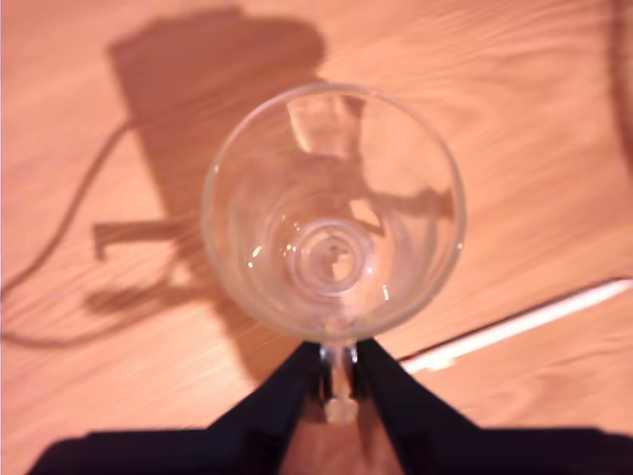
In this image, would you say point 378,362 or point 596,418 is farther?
point 596,418

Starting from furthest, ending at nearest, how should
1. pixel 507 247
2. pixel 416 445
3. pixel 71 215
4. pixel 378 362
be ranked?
1. pixel 507 247
2. pixel 71 215
3. pixel 378 362
4. pixel 416 445

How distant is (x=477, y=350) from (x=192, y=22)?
0.242m

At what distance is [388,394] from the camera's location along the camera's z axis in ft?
0.298

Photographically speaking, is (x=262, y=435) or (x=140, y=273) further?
(x=140, y=273)

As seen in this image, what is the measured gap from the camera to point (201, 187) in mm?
245

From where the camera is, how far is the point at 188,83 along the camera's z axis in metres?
0.242

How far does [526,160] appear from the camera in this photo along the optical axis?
0.259m

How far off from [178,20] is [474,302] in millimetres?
226

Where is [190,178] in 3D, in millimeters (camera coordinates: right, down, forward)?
(-75, -37, 244)

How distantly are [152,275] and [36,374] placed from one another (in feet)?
0.264

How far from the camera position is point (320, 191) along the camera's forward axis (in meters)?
0.209

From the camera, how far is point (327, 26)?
0.812 ft

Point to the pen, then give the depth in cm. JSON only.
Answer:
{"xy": [524, 322], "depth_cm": 26.0}

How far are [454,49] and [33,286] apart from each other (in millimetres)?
264

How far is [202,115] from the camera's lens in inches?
9.60

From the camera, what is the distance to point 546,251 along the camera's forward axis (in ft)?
0.860

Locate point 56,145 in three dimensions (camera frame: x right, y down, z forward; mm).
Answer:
(-143, -53, 238)
